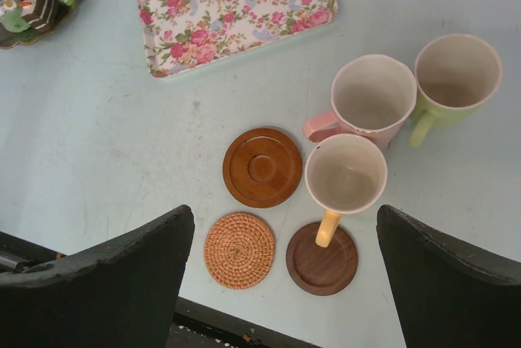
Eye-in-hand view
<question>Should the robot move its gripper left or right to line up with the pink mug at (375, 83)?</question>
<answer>right</answer>
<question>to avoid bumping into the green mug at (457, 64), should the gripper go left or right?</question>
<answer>left</answer>
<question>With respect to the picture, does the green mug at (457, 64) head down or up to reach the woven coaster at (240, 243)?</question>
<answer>down</answer>
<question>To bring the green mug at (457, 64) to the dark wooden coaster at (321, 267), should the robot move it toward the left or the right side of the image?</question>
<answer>left</answer>
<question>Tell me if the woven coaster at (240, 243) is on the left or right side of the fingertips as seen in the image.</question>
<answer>left</answer>
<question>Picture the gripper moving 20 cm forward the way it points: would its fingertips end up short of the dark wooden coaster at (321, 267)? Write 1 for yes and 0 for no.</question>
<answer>0</answer>
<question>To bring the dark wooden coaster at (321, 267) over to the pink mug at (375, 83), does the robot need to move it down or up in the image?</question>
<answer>up</answer>
